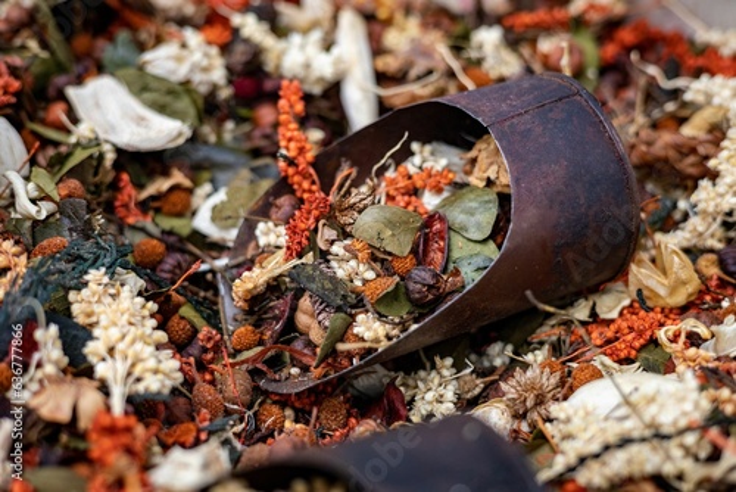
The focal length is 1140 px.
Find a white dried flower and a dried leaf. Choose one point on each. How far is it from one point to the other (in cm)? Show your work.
White dried flower: pixel (122, 341), depth: about 37.0 cm
Dried leaf: pixel (124, 117), depth: about 46.6 cm
Difference in the image plane: about 8.6 cm
Depth difference = 46.6 - 37.0 = 9.6 cm
Distance = sqrt(difference in the image plane^2 + depth difference^2) = sqrt(8.6^2 + 9.6^2) = 12.9 cm
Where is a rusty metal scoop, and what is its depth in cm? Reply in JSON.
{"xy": [542, 201], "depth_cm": 39.5}
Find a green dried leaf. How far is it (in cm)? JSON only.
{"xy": [164, 95], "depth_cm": 48.1}
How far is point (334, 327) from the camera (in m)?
0.395
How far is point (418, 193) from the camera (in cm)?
44.1
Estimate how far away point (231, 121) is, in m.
0.505
